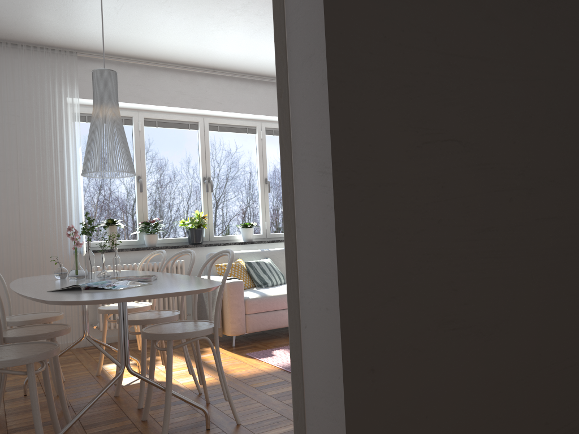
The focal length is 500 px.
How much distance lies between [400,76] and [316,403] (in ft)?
1.66

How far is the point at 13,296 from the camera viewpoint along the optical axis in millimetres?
4531

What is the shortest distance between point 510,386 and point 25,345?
231cm

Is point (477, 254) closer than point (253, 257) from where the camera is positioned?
Yes

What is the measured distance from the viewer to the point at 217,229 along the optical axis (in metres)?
5.96

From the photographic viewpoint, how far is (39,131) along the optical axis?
15.5ft

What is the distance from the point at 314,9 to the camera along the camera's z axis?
71 centimetres

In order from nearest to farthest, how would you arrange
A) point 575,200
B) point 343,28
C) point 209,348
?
point 343,28 → point 575,200 → point 209,348

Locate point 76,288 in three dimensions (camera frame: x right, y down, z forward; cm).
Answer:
(-105, 31, 247)

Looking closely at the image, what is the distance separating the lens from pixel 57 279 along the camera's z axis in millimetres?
3224

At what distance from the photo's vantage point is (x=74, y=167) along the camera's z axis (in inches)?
191

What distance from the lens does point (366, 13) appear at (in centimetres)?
73

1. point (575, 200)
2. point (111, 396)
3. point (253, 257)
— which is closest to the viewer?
point (575, 200)

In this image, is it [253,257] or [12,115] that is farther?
[253,257]

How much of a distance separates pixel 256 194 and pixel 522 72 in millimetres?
5387

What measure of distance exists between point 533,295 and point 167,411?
6.76 feet

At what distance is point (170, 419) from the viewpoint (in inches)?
109

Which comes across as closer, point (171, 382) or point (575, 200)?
point (575, 200)

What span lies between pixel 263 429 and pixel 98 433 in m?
0.87

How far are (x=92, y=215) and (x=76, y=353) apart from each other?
1429mm

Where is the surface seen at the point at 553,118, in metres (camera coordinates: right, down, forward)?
(0.51, -0.21, 0.97)

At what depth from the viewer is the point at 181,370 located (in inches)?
149

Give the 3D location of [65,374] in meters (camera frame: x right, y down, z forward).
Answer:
(-1.73, 1.15, 3.86)
